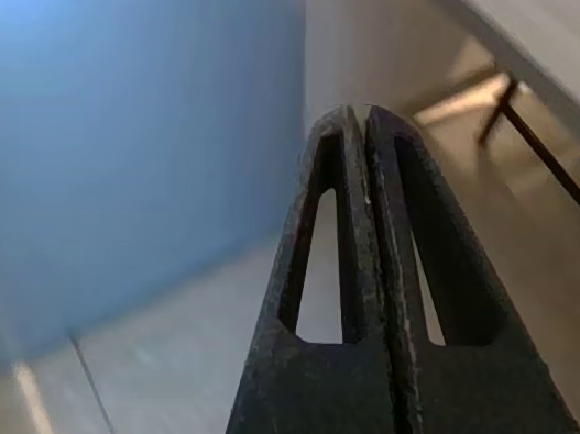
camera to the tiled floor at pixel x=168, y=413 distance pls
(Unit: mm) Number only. 1244
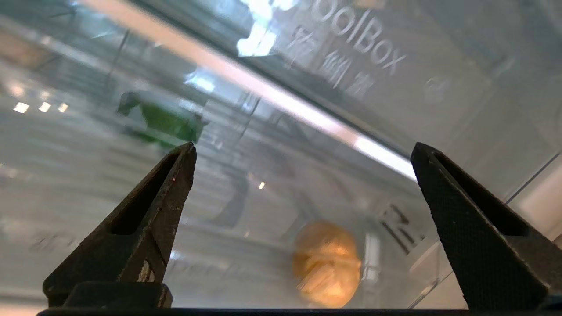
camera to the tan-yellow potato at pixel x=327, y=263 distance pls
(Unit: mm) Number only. 262
